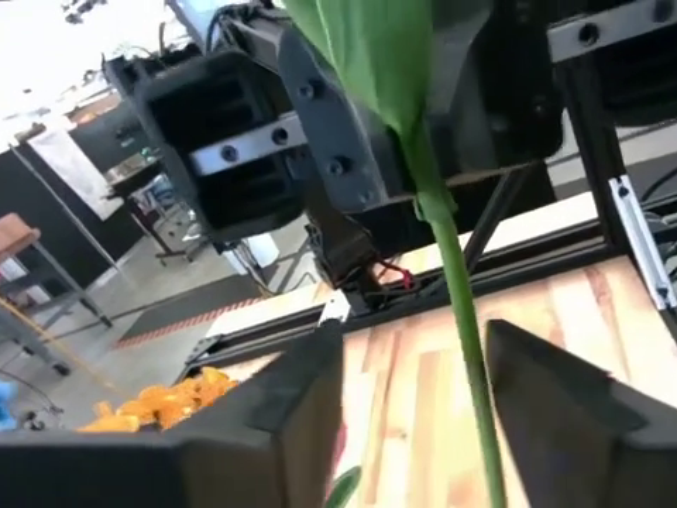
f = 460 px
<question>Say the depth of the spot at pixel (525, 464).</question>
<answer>8.2cm.</answer>
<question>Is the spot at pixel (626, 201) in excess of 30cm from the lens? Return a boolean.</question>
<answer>True</answer>
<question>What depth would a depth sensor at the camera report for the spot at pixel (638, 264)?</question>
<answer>51.6cm.</answer>
